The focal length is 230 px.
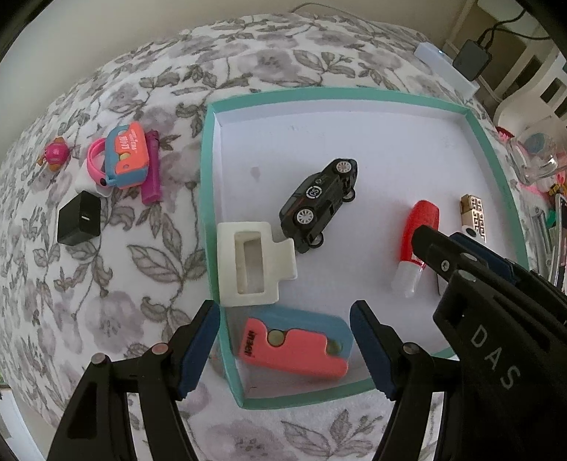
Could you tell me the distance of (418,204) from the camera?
0.156 meters

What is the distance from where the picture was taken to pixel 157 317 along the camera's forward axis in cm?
15.1

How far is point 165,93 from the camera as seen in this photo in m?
0.214

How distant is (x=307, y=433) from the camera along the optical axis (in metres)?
0.124

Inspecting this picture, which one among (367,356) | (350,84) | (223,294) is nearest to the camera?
(367,356)

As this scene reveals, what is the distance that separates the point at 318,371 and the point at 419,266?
0.326 ft

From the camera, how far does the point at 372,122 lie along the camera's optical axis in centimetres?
19.2

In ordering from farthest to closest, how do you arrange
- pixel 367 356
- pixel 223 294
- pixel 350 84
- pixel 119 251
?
pixel 350 84
pixel 119 251
pixel 223 294
pixel 367 356

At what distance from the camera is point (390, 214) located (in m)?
0.168

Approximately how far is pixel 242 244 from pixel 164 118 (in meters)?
0.180

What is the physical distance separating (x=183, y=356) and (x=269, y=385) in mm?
100

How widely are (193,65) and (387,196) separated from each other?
0.285 meters

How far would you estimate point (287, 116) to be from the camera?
0.193 meters

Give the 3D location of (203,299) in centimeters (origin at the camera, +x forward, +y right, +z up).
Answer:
(15.5, -6.0, -5.1)

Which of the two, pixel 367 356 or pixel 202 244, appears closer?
pixel 367 356

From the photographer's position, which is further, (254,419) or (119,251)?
(119,251)

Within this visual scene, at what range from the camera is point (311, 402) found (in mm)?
108

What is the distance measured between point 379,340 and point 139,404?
210 millimetres

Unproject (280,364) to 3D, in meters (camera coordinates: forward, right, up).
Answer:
(0.122, -0.002, -0.082)

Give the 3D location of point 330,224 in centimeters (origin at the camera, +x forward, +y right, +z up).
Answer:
(16.6, 3.5, 0.4)

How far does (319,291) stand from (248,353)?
65 millimetres

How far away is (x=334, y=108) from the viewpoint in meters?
0.191
